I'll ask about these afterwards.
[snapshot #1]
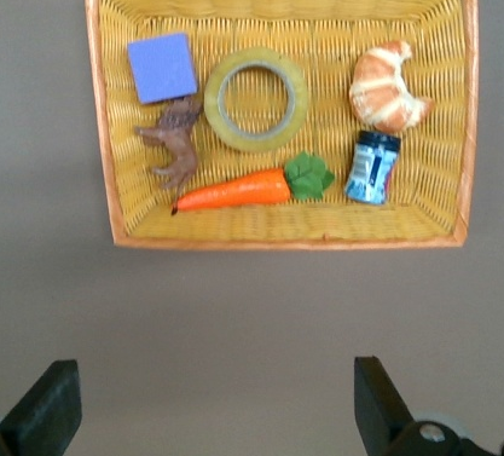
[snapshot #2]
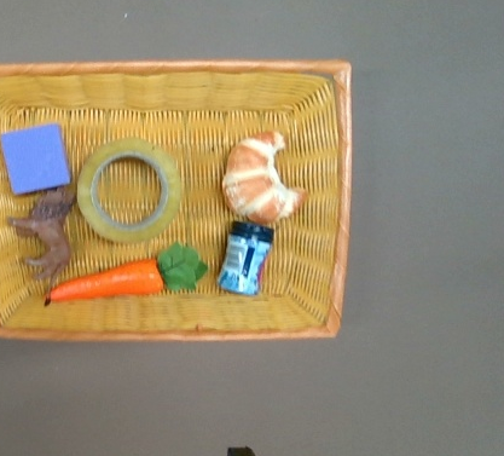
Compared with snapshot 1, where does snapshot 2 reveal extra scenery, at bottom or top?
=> Top
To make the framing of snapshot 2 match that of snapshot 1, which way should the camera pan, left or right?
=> Left
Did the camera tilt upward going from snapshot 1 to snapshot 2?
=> Yes
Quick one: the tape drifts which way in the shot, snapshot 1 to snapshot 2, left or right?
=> Left
